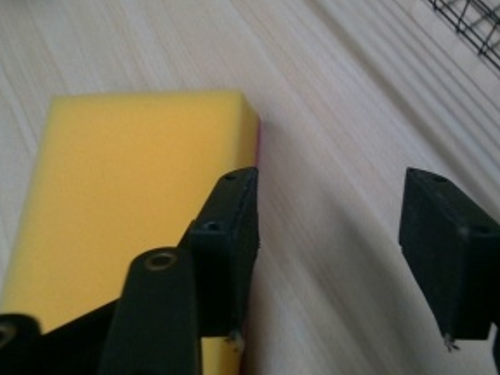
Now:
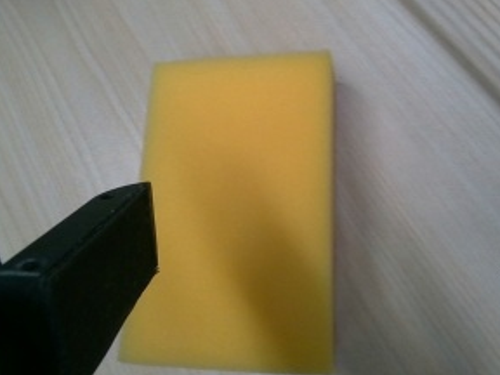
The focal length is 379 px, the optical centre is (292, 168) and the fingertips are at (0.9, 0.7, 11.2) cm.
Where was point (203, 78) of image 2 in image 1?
[103, 116]
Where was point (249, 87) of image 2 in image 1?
[150, 127]
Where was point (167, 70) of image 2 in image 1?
[65, 104]
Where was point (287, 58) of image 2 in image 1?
[195, 96]
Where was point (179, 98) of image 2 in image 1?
[74, 136]
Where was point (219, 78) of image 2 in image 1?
[120, 116]
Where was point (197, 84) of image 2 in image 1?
[95, 121]
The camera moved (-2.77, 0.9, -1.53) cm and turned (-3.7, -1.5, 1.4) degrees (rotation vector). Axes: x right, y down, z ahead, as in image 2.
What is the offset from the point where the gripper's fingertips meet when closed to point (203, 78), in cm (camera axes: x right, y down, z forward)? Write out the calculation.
In image 1: (103, 116)
Lens distortion: small
Corrected for the turn = (103, 116) rotated by (3.7, 1.5, -1.4) degrees = (112, 96)
Disparity in x = 112 − 203 = -91 px
Pixels from centre = 112 − 292 = -180 px
Depth = (focal length × move right − pixels from centre × move ahead) ÷ disparity = (379 × (-2.77) − (-180) × (-1.53)) ÷ (-91) = (-1049.83 − 275.4) ÷ (-91) = -1325.23 ÷ (-91) = 14.6 cm
Right of the camera = (x − centre x) × depth ÷ focal length = (203 − 292) × 14.6 ÷ 379 = -3.4 cm
Down from the camera = (y − centre y) × depth ÷ focal length = (78 − 168) × 14.6 ÷ 379 = -3.5 cm
Offset = (right, down, depth) − fingertips = (-3.4, -3.5, 14.6) − (0.9, 0.7, 11.2) = (-4.3, -4.2, 3.4) cm
If I closed now, would that point be between the fingertips? no
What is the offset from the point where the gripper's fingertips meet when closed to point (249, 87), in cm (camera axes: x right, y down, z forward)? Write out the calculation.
In image 1: (150, 127)
Lens distortion: small
Corrected for the turn = (150, 127) rotated by (3.7, 1.5, -1.4) degrees = (159, 106)
Disparity in x = 159 − 249 = -90 px
Pixels from centre = 159 − 292 = -133 px
Depth = (focal length × move right − pixels from centre × move ahead) ÷ disparity = (379 × (-2.77) − (-133) × (-1.53)) ÷ (-90) = (-1049.83 − 203.49) ÷ (-90) = -1253.32 ÷ (-90) = 13.9 cm
Right of the camera = (x − centre x) × depth ÷ focal length = (249 − 292) × 13.9 ÷ 379 = -1.6 cm
Down from the camera = (y − centre y) × depth ÷ focal length = (87 − 168) × 13.9 ÷ 379 = -3.0 cm
Offset = (right, down, depth) − fingertips = (-1.6, -3.0, 13.9) − (0.9, 0.7, 11.2) = (-2.5, -3.7, 2.7) cm
If I closed now, would that point be between the fingertips? no
